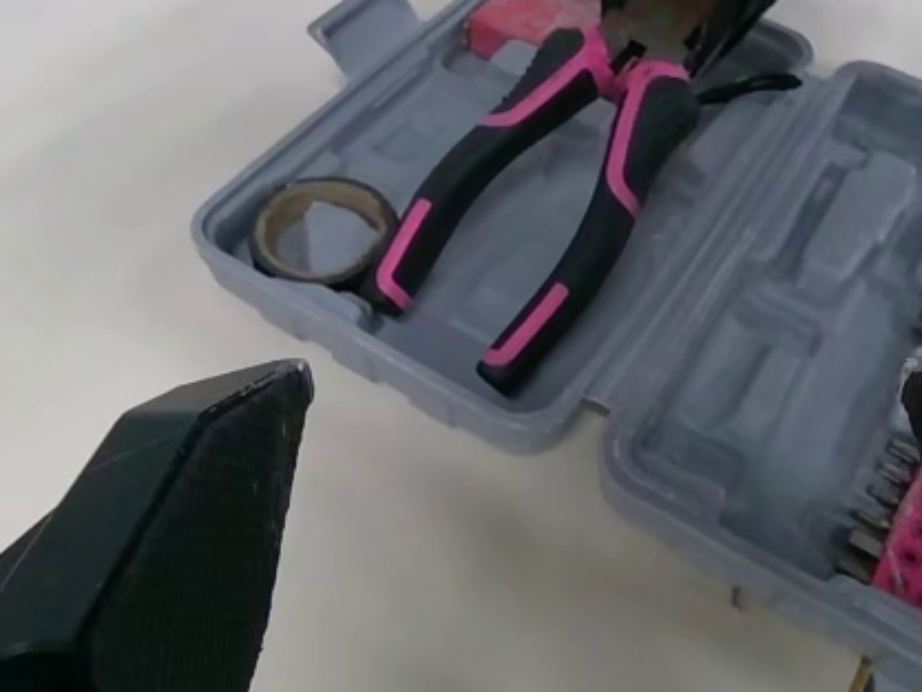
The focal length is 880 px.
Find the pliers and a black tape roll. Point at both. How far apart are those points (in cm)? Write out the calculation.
Pliers: at (633, 60), depth: about 25.0 cm
Black tape roll: at (290, 204), depth: about 25.5 cm
Difference across the image: about 10.7 cm
Depth difference = 25.5 - 25.0 = 0.5 cm
Total distance = sqrt(difference across the image^2 + depth difference^2) = sqrt(10.7^2 + 0.5^2) = 10.7 cm
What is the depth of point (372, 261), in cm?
24.1
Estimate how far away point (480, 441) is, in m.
0.22
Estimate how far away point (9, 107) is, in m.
0.29
